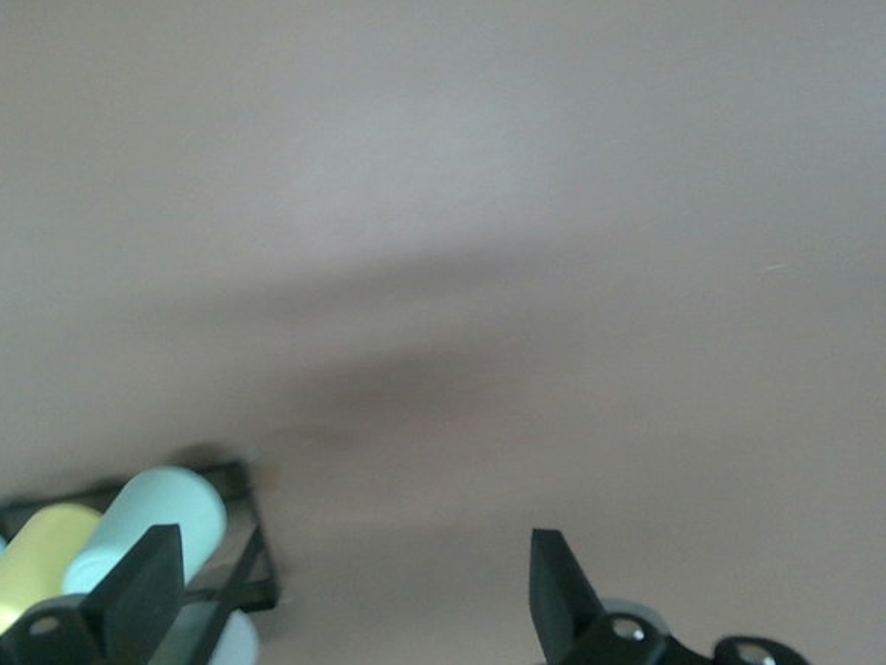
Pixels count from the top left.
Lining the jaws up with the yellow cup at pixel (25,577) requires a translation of 20.6 cm left and 10.6 cm down.
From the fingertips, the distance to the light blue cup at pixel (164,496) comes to 25.3 cm.
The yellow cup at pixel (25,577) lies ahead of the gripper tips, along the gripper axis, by 16.8 cm.
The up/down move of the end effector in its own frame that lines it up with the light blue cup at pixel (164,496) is 7.1 cm down.
